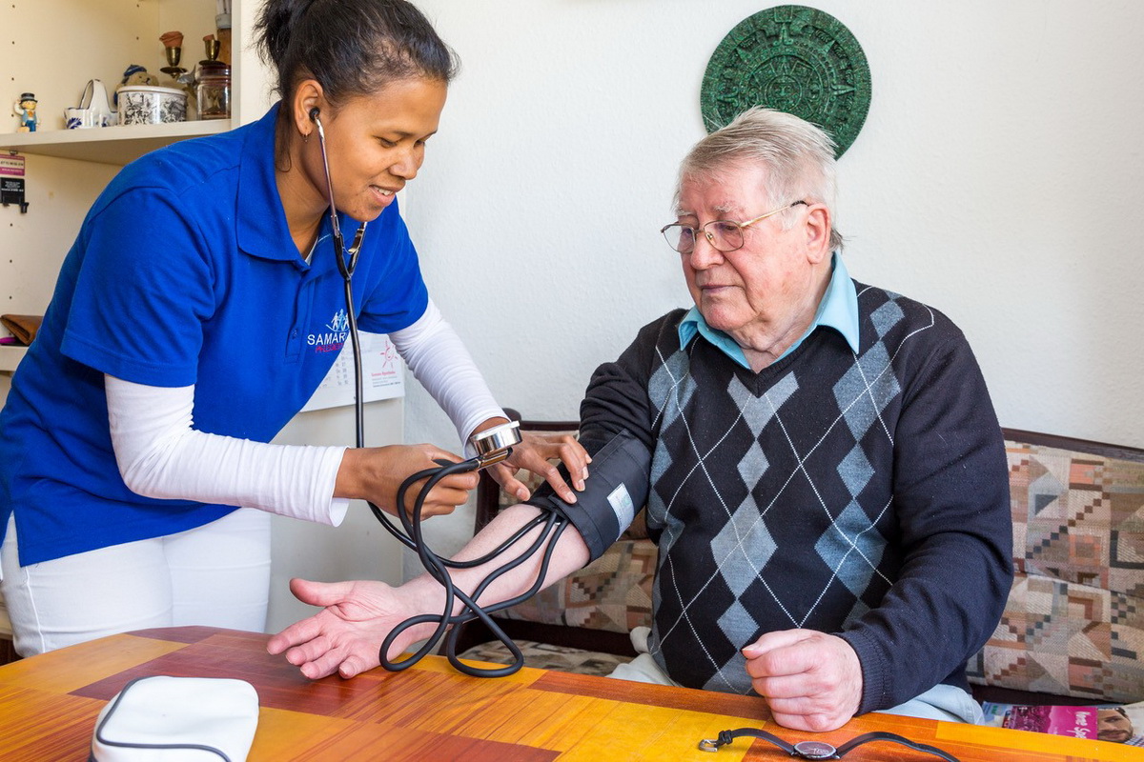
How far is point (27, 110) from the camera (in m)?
2.250
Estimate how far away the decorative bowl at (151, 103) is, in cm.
207.8
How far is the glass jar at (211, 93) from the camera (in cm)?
205.9
